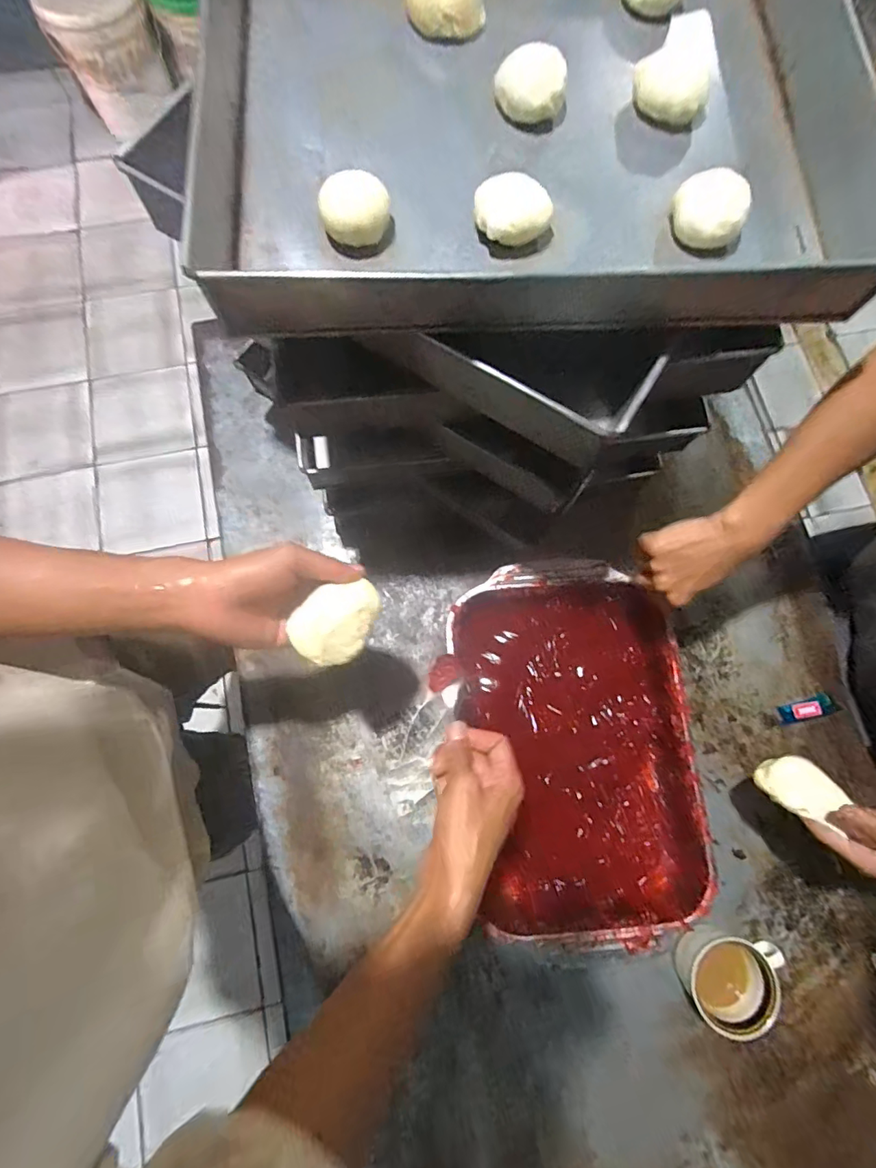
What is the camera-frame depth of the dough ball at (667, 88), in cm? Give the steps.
Edge pixels: (671, 46), (671, 129)
Actual size across the line of sight ≈ 6.6 cm
Size in pixels = 129 − 46 = 83 px
Focal length ≈ 500 px
Distance = focal length × actual size / size in pixels = 500 × 6.6 / 83 = 39.8 cm
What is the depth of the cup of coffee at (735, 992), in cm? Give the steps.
Edge pixels: (731, 935), (731, 1041)
Actual size across the line of sight ≈ 11.8 cm
Size in pixels = 1041 − 935 = 106 px
Distance = focal length × actual size / size in pixels = 500 × 11.8 / 106 = 55.7 cm
